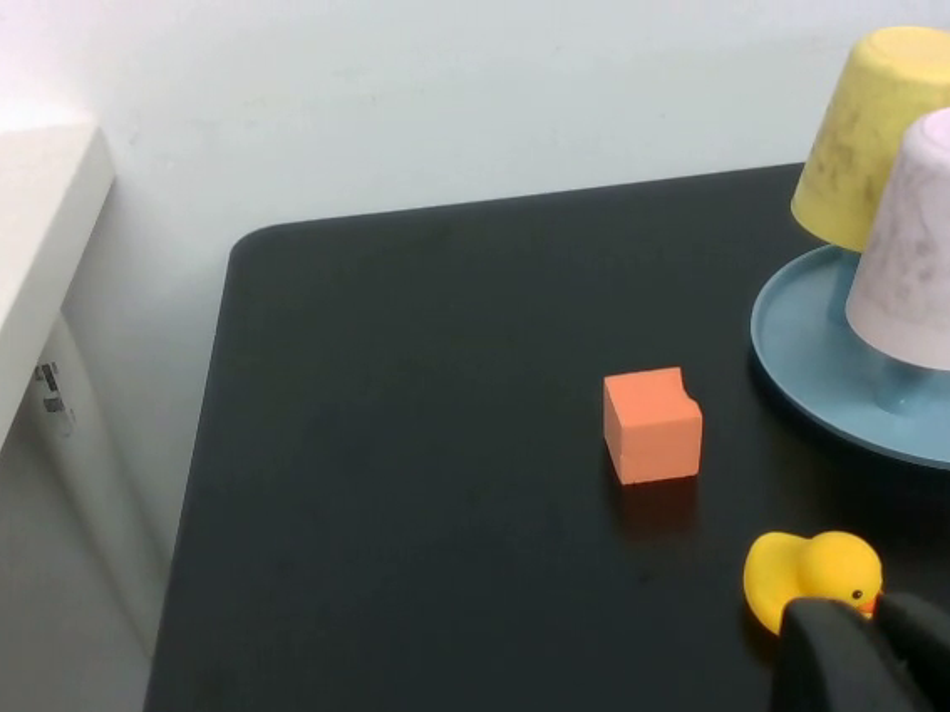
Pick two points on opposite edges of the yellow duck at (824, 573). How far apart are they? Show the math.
Real size ≈ 5.4 cm
Opposite edges: (744, 588), (881, 563)
Apparent size = sqrt((881 - 744)^2 + (588 - 563)^2) = 139 px
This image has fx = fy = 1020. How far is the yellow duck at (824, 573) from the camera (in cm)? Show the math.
Depth = focal length * real size / apparent size = 1020 * 5.4 / 139 = 39.6 cm
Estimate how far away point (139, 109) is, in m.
0.675
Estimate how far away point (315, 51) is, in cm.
65.6
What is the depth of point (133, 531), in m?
0.839
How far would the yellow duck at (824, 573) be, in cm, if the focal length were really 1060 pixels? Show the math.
Depth = focal length * real size / apparent size = 1060 * 5.4 / 139 = 41.2 cm
